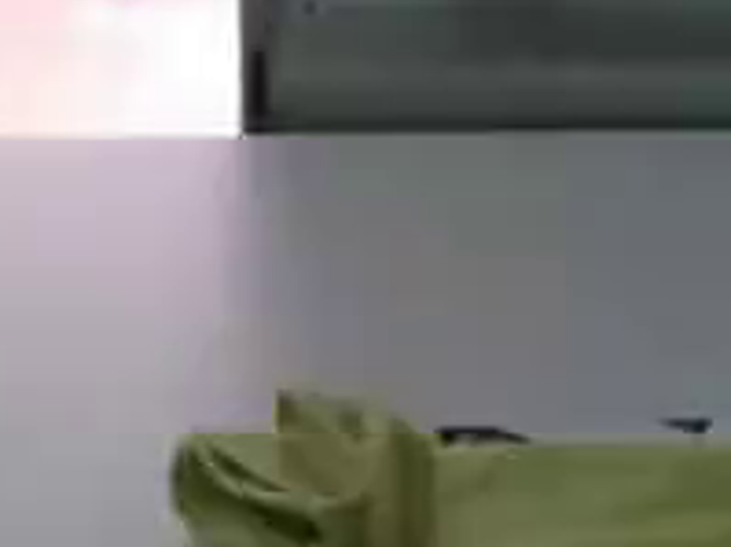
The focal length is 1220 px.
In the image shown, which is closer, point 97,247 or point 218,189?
point 97,247

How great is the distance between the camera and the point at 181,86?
1.76 metres

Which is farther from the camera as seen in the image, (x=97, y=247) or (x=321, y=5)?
(x=321, y=5)

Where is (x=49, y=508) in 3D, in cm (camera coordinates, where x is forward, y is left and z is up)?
(27.4, 7.3, -5.4)

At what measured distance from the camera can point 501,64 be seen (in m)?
1.26

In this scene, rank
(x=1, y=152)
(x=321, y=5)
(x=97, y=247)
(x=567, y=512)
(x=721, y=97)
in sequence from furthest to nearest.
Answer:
1. (x=321, y=5)
2. (x=721, y=97)
3. (x=1, y=152)
4. (x=97, y=247)
5. (x=567, y=512)

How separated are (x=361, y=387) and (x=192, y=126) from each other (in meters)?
1.48

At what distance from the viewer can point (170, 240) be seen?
472 millimetres

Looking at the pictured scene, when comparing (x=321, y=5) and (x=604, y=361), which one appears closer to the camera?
(x=604, y=361)

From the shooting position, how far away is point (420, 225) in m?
0.49

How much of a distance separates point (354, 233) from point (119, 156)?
0.571ft

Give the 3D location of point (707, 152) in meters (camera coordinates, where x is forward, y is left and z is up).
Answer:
(0.628, -0.171, 0.061)

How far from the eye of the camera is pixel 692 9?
158.3 centimetres

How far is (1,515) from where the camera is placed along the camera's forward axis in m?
0.27

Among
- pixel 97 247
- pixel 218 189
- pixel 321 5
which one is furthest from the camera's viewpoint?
pixel 321 5

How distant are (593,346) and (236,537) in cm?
16.1

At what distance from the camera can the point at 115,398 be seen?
33.2cm

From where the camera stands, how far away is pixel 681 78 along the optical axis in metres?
1.23

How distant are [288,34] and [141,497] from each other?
118.9 cm

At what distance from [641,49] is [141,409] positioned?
1111mm

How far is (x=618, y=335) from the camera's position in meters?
0.38

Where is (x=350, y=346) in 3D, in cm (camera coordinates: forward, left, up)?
(37.2, 0.5, -2.3)

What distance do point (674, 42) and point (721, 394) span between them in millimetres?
1106
